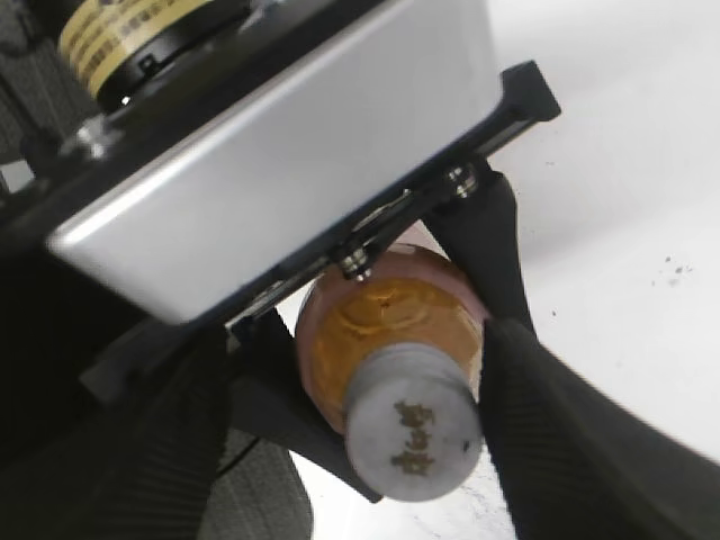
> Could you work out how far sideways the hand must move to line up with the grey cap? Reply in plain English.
Roughly 0.011 m right for the grey cap.
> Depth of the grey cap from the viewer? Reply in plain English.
Its depth is about 0.114 m.
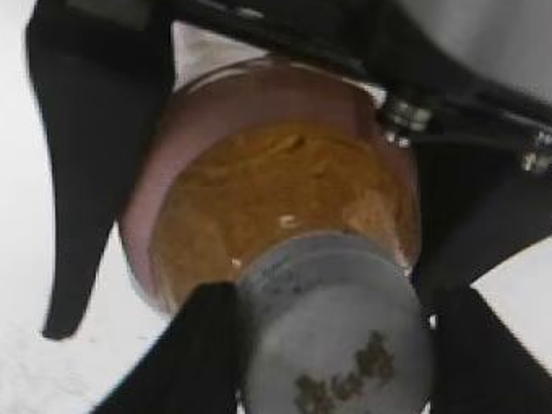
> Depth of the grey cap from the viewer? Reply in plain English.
Its depth is about 0.108 m.
